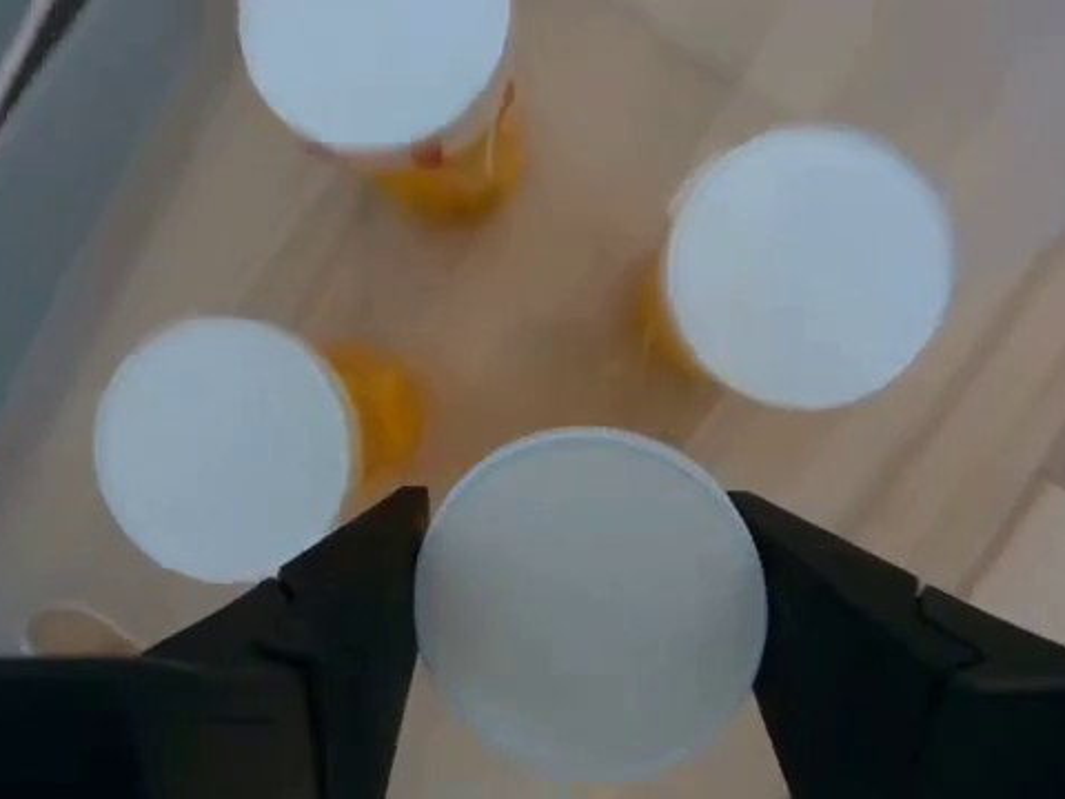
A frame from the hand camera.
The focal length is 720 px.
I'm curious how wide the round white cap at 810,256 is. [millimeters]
42 millimeters
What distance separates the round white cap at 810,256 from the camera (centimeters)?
10.6 centimeters
